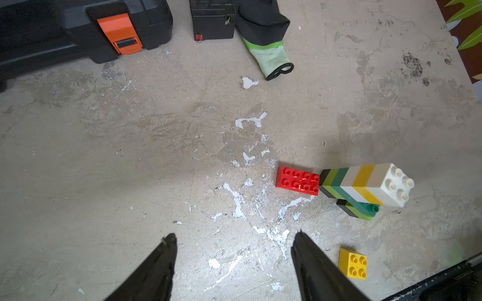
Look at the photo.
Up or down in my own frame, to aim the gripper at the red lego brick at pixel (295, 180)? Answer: You'd move down.
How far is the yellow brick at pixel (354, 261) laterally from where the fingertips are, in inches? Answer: Best guess: 6.9 in right.
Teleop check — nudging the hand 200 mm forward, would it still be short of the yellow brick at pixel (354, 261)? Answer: no
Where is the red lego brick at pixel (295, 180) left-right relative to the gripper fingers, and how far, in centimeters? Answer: Around 8.8 cm right.
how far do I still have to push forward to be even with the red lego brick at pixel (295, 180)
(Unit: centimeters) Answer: Around 15.0 cm forward.
